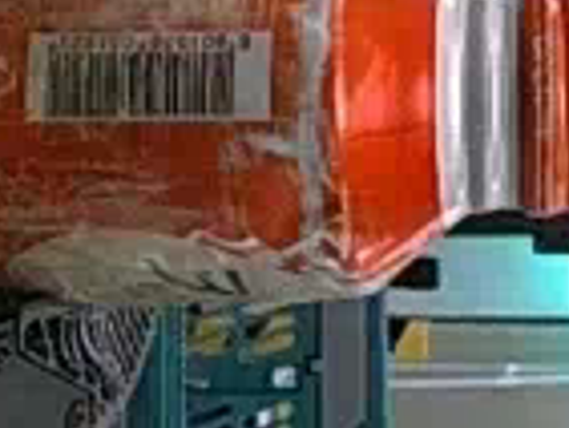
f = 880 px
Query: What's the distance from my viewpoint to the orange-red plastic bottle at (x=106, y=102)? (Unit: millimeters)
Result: About 135 mm.
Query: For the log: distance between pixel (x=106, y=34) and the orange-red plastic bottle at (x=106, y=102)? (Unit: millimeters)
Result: About 10 mm.
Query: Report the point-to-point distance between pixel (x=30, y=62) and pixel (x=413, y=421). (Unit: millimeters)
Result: About 2292 mm.
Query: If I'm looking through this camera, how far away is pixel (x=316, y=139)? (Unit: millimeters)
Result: About 125 mm.
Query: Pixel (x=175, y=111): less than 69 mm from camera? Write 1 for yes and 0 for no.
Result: 0
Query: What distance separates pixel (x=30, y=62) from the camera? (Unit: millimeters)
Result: About 139 mm.
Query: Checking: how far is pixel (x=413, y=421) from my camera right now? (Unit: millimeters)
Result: About 2329 mm.
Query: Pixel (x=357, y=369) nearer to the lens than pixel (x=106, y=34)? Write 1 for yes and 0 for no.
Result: 0
